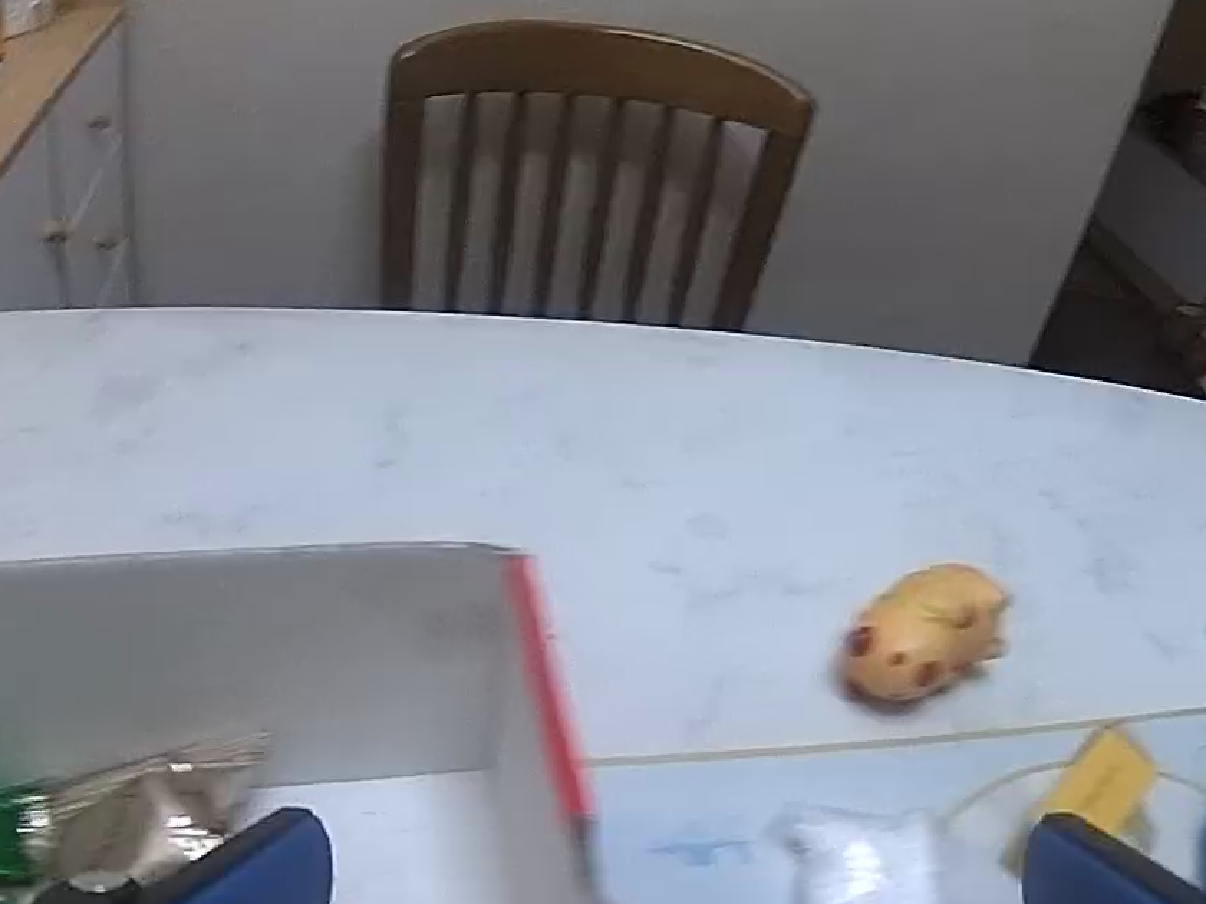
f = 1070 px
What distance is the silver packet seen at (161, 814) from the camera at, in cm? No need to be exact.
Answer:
Around 28 centimetres.
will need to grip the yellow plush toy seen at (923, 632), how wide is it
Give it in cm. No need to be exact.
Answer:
Close to 5 centimetres.
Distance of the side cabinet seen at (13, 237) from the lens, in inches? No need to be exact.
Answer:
The side cabinet seen at (13, 237) sits about 25 inches away.
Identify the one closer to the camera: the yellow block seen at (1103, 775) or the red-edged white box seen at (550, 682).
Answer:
Going with the red-edged white box.
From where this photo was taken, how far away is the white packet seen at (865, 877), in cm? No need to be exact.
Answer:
Roughly 36 centimetres.
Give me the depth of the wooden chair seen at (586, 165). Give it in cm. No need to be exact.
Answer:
That's 111 centimetres.
